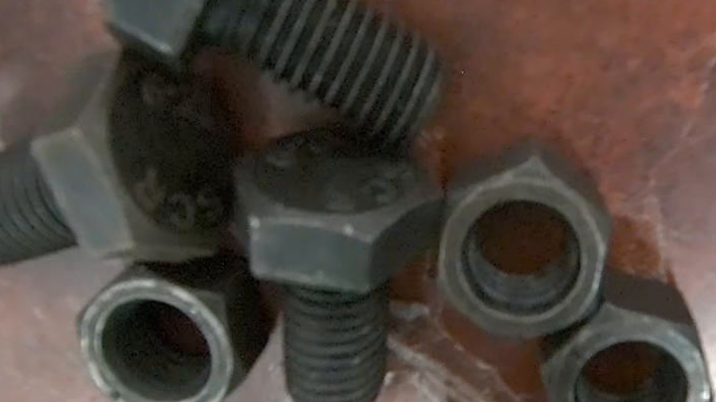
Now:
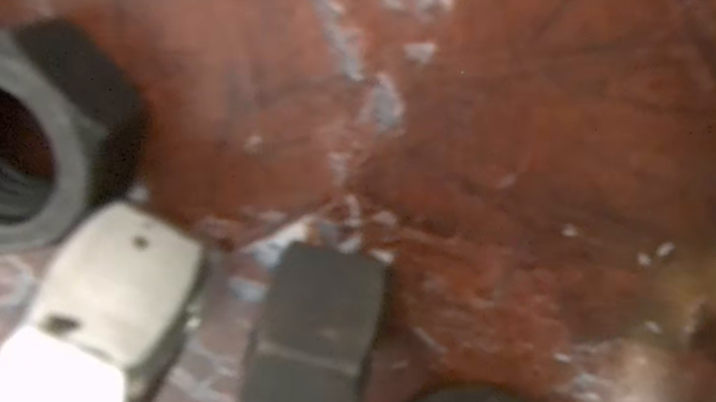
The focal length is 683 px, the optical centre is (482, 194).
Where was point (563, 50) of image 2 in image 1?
out of view
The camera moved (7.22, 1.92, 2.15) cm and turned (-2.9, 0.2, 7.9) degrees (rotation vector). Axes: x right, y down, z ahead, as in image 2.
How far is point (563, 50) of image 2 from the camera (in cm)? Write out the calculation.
Same point in image 1: out of view, so can't triangulate
Depth: about 7.5 cm
